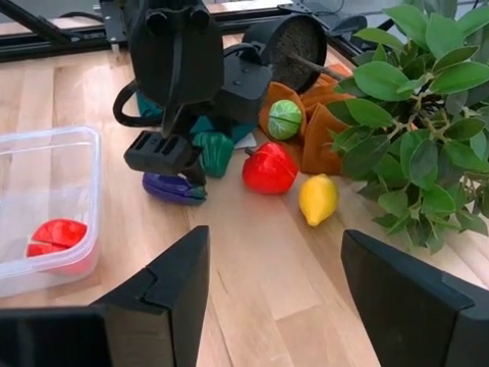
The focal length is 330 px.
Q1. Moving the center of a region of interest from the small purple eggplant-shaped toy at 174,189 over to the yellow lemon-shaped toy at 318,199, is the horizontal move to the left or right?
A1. right

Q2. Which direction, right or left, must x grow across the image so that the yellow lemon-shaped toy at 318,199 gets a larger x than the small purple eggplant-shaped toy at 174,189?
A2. right

